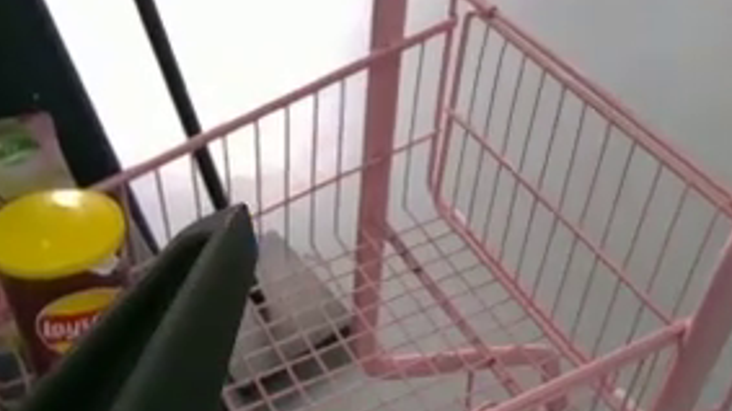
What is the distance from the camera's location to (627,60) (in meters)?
1.946

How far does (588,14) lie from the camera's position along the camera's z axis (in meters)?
2.096

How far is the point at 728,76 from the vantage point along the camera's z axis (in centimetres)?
187.3

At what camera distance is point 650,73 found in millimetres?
1907

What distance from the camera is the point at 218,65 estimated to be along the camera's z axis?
7.140 feet

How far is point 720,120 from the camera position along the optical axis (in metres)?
1.772

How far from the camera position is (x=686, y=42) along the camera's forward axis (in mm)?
1973
